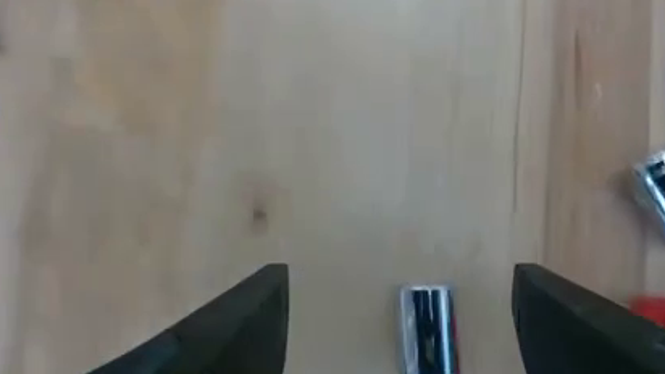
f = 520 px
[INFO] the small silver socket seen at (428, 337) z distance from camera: 0.140 m.
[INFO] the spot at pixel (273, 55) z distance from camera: 0.157 m.
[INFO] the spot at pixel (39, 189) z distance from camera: 0.157 m.
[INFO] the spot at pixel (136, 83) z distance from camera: 0.159 m.
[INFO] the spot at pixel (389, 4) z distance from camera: 0.156 m.
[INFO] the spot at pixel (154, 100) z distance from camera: 0.158 m.
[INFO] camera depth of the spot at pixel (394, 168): 0.150 m.
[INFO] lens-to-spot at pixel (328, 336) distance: 0.145 m.
